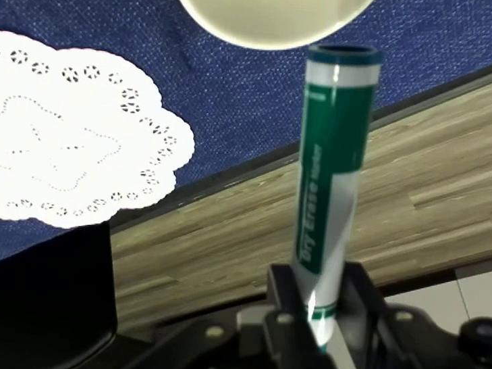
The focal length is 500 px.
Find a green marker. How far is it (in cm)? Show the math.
Position in the image: (330, 186)
Edges: (297, 190), (356, 198)
Size in pixels = √((356 - 297)² + (198 - 190)²) = 60 px
Actual size ≈ 1.6 cm
Depth = focal length · actual size / size in pixels = 500 · 1.6 / 60 = 13.3 cm
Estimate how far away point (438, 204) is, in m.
2.271
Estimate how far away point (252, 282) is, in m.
3.002
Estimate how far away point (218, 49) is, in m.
0.351
